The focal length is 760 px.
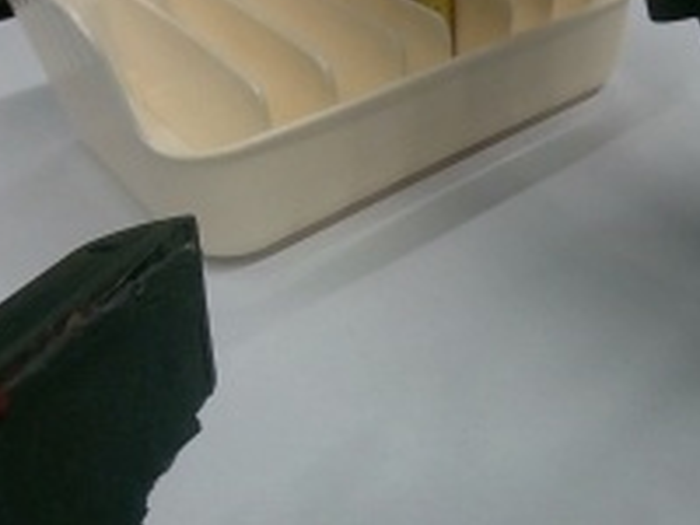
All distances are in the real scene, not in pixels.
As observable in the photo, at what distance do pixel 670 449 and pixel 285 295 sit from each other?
0.434 ft

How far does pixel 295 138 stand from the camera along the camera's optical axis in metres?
0.25

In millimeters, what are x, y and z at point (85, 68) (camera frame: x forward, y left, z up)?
(250, 79, 60)

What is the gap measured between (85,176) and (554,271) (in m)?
0.19

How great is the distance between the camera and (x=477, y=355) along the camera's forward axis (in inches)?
9.24

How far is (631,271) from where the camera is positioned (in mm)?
253

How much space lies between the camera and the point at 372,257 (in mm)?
273

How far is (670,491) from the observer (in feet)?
0.63

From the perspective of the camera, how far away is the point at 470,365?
232 millimetres

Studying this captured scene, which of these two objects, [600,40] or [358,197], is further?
[600,40]

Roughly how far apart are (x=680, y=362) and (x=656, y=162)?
0.11m

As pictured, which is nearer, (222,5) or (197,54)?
(197,54)

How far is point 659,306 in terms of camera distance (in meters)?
0.24

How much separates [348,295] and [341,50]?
3.73 inches

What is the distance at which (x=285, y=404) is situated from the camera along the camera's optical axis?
230 mm

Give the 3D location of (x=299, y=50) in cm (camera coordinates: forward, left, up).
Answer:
(26.2, 1.6, 7.2)

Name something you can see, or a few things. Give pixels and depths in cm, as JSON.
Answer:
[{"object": "tray", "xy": [288, 180], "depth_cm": 25.8}]

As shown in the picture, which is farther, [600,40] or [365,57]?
[600,40]
